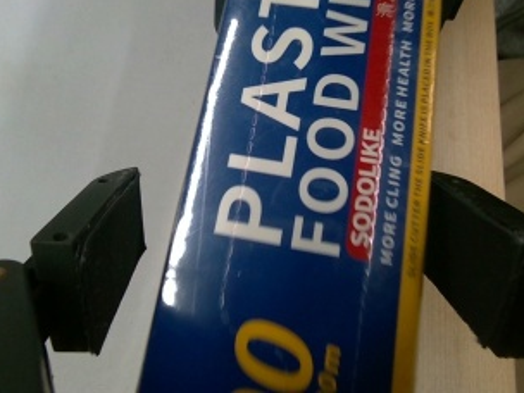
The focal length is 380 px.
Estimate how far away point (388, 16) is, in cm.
8.8
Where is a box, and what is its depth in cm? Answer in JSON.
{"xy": [286, 311], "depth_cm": 7.6}
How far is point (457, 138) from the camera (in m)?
0.213
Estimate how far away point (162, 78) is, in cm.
20.4
